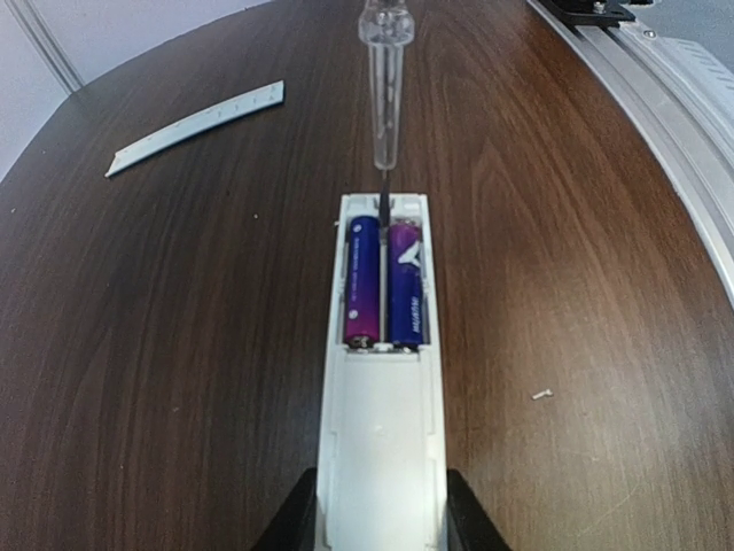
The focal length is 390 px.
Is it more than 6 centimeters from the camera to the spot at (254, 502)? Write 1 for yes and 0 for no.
1
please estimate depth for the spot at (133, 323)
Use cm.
roughly 15.6 centimeters
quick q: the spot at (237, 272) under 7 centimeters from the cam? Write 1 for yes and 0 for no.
0
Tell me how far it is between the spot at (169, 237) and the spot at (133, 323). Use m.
roughly 0.050 meters
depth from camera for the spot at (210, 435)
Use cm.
roughly 12.1 centimeters
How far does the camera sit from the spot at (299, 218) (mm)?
roughly 166 millimeters
